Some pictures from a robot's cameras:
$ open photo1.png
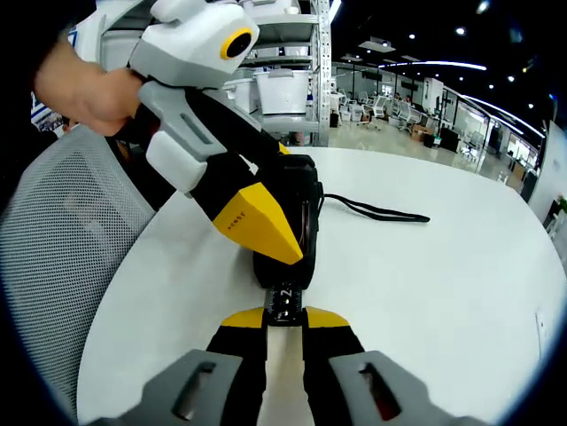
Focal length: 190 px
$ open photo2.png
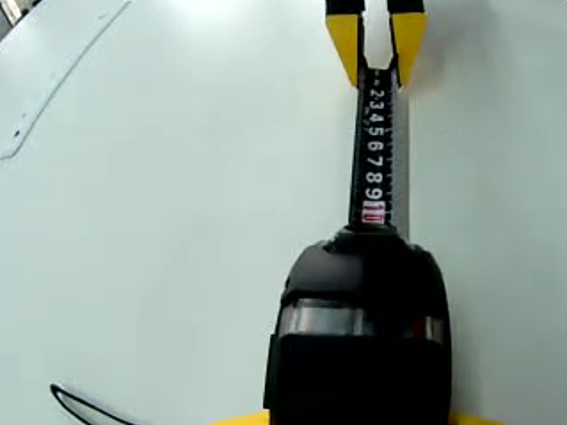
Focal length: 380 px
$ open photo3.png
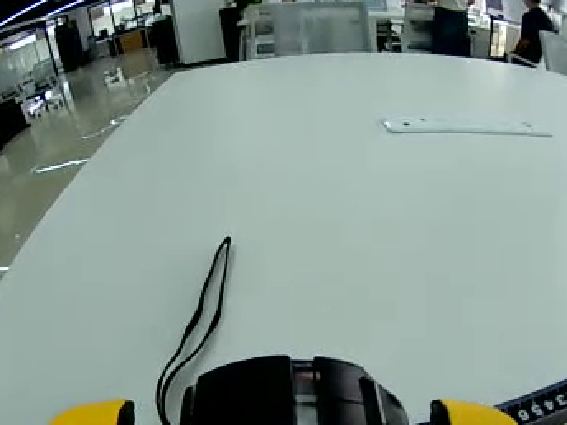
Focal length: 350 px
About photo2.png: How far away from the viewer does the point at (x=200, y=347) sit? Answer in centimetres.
Approximately 17.4 cm.
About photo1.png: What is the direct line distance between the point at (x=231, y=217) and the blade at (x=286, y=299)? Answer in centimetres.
Approximately 6.8 cm.
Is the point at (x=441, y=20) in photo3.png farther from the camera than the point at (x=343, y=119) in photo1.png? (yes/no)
No.
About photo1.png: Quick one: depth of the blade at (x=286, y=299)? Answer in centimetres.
Approximately 11.6 cm.
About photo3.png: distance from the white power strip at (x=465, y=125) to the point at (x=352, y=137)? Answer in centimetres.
Approximately 18.3 cm.
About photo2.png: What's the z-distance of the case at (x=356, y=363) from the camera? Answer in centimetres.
Approximately 8.2 cm.
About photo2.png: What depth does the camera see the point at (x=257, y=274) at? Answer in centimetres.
Approximately 18.7 cm.
